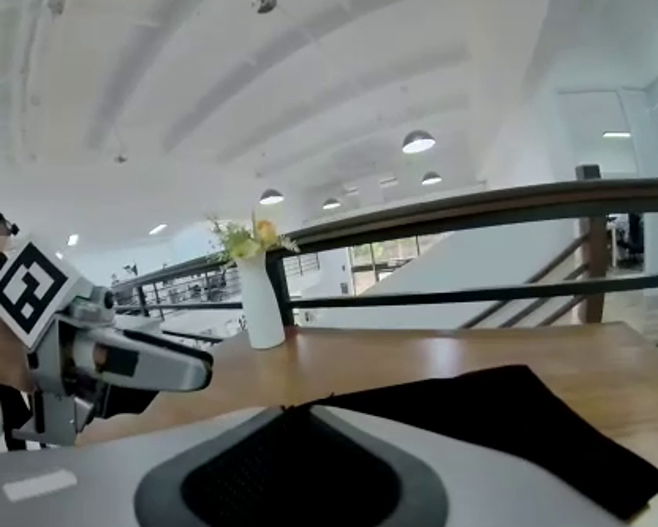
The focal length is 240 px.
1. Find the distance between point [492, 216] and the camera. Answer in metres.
0.502 metres
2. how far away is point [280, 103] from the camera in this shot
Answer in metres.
3.427 metres
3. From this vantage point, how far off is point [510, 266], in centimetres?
163.1 centimetres
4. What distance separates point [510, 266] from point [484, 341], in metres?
1.619 metres
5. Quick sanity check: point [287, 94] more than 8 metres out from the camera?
No
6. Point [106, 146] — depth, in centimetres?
255.5 centimetres
